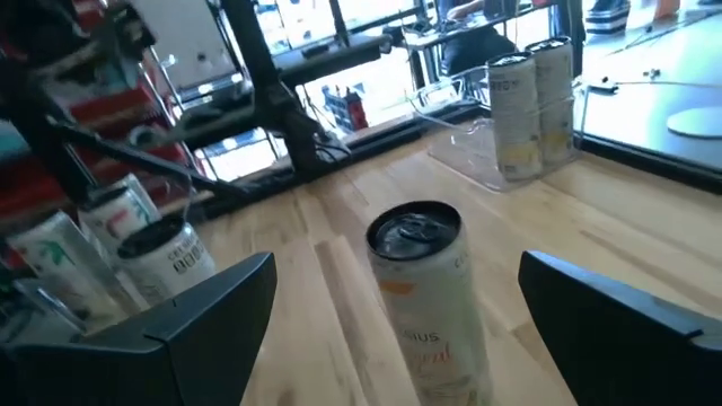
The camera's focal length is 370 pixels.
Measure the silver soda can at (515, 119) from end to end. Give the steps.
Real size ≈ 16.2 cm
Edges: (510, 54), (520, 180)
Size in the image = √((520 - 510)² + (180 - 54)²) = 126 px
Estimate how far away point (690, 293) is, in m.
0.294
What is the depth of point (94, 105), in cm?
195.6
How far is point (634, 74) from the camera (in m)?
2.953
